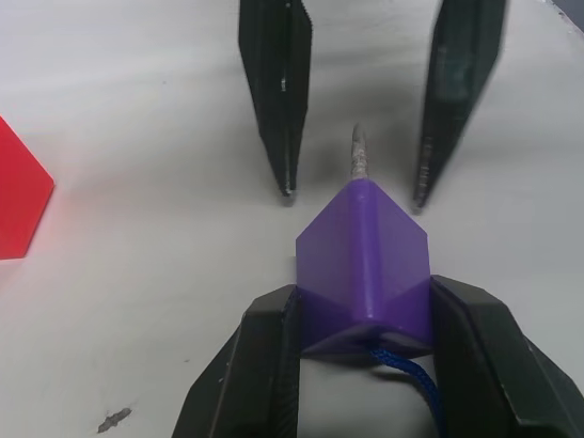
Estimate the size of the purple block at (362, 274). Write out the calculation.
True size ≈ 3.5 cm
Endpoints: (361, 178), (364, 349)
Apparent size = √((364 − 361)² + (349 − 178)²) = 171 px
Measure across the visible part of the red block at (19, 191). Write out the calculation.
True size ≈ 3.3 cm
Endpoints: (19, 139), (19, 256)
Apparent size = 256 − 139 = 117 px
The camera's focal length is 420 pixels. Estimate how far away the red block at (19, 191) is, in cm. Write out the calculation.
Depth = focal length × true size / apparent size = 420 × 3.3 / 117 = 11.8 cm
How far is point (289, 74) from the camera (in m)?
0.108
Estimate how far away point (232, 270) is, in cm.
11.0
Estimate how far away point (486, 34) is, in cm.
9.9
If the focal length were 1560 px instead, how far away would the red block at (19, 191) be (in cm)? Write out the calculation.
Depth = focal length × true size / apparent size = 1560 × 3.3 / 117 = 44.0 cm
